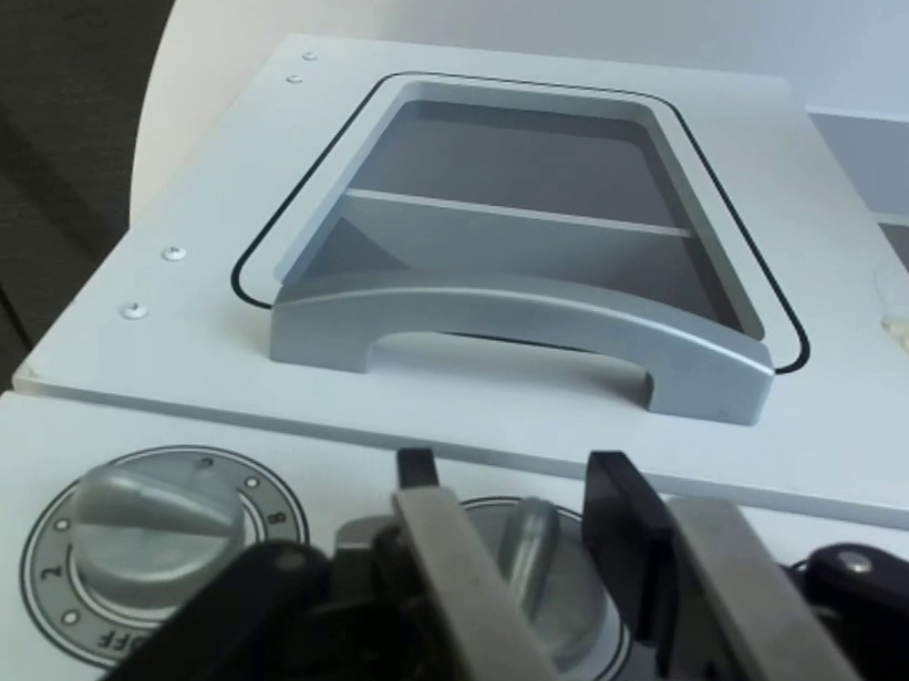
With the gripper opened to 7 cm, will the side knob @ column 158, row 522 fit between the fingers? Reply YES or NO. YES.
